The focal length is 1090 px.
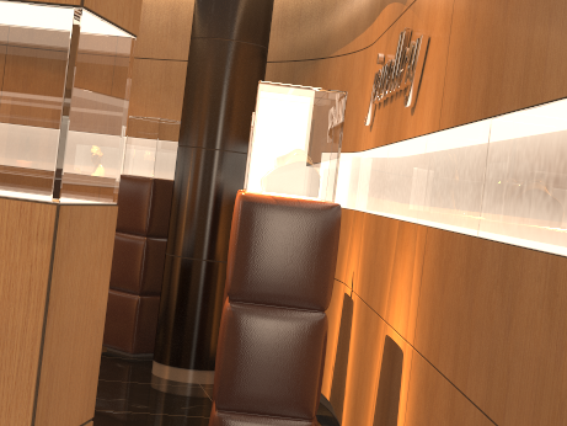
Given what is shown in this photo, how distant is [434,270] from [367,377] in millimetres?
1719

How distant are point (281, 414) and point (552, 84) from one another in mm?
2416

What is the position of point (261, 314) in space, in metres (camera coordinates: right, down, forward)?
(-0.10, 0.45, 4.85)

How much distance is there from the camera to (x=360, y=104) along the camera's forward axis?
7.69 metres

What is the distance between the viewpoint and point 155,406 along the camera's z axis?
7.27m

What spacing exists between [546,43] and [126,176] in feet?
21.3

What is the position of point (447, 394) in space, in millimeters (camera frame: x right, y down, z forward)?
(573, 635, 3840)

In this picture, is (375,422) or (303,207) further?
(375,422)

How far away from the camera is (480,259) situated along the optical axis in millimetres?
3565

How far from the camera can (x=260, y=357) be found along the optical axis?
15.9 feet

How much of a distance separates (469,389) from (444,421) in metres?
0.36

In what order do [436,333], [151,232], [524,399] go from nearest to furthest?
[524,399], [436,333], [151,232]

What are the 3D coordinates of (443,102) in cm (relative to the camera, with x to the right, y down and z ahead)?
(67, -46, 456)

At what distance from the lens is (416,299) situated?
467cm

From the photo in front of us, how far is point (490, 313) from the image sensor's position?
335 cm

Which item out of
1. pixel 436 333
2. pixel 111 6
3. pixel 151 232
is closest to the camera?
pixel 111 6

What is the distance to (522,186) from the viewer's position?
10.4 ft

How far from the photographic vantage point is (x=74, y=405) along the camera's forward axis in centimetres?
246

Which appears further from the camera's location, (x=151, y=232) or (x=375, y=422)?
(x=151, y=232)

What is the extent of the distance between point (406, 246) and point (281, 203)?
0.67 metres

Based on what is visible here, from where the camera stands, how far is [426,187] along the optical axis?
4.77m

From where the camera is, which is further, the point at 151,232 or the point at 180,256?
the point at 151,232

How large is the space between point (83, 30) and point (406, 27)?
12.0 feet
